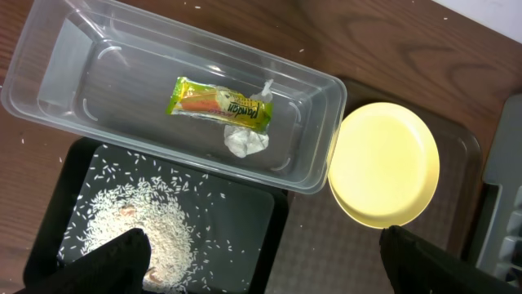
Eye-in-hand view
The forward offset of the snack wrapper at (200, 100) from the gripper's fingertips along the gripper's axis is 257 millimeters.
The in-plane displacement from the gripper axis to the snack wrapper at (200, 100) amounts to 79 millimeters left and 23 millimeters down.
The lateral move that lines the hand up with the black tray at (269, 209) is 10 millimeters right.
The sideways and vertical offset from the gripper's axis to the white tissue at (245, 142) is 22 millimeters left and 76 millimeters down.
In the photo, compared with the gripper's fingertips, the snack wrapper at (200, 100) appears higher.
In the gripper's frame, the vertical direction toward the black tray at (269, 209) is down.
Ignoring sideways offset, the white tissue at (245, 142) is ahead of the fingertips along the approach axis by 247 millimeters.
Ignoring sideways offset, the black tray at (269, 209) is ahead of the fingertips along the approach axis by 230 millimeters.
